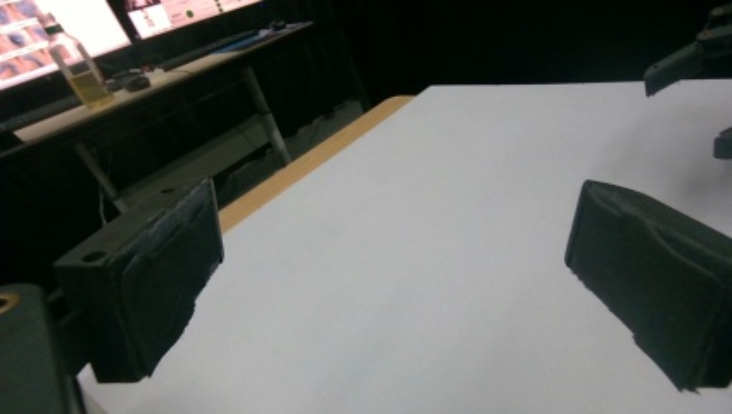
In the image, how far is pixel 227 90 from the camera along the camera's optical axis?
70.47 inches

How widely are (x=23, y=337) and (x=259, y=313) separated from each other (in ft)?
0.92

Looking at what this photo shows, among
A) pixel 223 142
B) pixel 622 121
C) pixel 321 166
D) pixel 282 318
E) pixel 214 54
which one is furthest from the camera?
pixel 223 142

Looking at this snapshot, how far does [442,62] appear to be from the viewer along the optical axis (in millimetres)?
1280

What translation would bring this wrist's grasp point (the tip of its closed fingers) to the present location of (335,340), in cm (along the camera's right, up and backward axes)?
(-2.7, -10.3, -16.7)

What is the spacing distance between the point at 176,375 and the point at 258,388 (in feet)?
0.25

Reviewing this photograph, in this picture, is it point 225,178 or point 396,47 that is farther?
point 225,178

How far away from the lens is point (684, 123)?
38.8 cm

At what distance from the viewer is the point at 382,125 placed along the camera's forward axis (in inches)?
23.33

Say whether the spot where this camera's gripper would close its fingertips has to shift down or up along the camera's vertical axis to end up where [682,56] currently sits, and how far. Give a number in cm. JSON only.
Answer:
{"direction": "up", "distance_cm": 11.2}

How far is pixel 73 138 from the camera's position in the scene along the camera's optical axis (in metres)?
0.88

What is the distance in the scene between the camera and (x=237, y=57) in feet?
3.76

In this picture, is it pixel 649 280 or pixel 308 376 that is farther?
pixel 308 376

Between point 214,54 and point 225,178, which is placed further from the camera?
point 225,178

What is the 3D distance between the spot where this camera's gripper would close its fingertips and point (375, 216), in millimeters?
286

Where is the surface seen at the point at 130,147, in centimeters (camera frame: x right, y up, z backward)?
(-98.4, 25.0, -155.3)

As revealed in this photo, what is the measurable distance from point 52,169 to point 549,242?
5.504ft

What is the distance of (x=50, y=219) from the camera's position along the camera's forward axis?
4.714 feet

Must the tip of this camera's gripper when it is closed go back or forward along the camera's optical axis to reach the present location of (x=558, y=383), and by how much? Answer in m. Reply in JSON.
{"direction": "forward", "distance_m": 0.103}

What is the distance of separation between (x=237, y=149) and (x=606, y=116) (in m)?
1.63

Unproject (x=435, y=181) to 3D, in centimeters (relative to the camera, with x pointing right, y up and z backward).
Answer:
(7.8, 2.8, -41.8)

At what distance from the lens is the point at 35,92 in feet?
4.16

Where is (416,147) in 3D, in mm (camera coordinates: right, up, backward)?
(67, 80, -499)

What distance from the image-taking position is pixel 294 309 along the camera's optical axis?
310 mm

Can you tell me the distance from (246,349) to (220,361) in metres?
0.02

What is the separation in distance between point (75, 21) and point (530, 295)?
5.379 feet

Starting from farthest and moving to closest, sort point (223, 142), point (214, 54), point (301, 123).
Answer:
point (301, 123), point (223, 142), point (214, 54)
